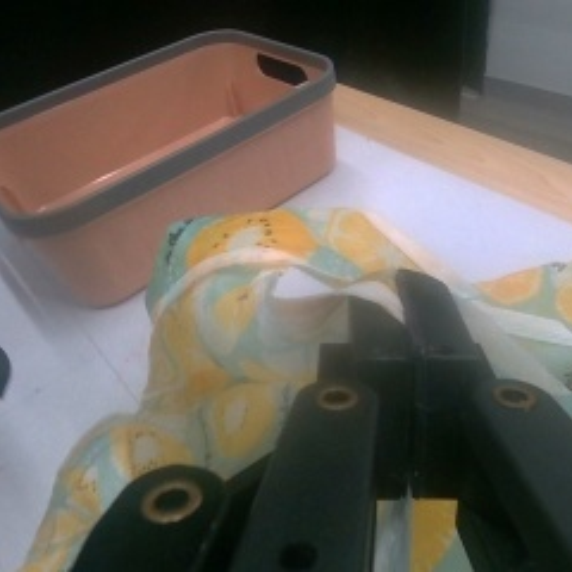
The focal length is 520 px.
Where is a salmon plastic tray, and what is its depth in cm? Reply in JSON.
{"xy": [222, 163], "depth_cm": 36.1}
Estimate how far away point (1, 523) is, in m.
0.264
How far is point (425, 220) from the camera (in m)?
0.400
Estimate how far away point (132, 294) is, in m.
0.368
